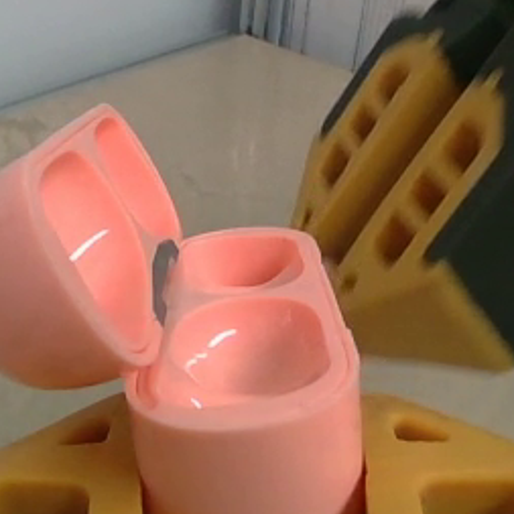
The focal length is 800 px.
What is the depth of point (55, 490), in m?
0.070
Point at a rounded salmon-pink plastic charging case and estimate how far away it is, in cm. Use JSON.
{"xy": [240, 384], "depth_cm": 7.2}
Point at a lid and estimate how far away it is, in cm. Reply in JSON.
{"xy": [45, 271], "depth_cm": 6.4}
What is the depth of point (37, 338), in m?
0.067
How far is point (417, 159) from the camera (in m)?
0.165
